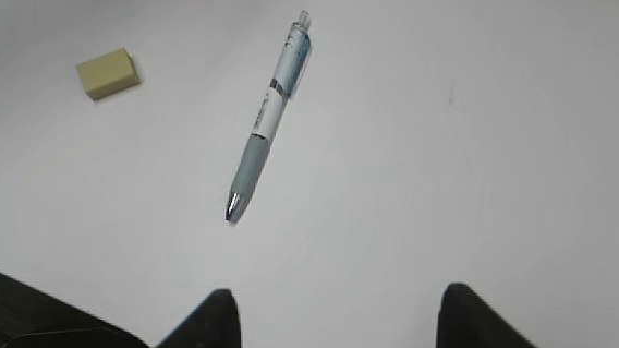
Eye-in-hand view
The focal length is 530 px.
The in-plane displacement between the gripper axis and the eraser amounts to 5.4 inches to the left and 0.6 inches up.
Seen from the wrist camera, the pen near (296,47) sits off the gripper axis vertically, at 1.2 inches up.
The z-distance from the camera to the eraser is 13.0 inches.
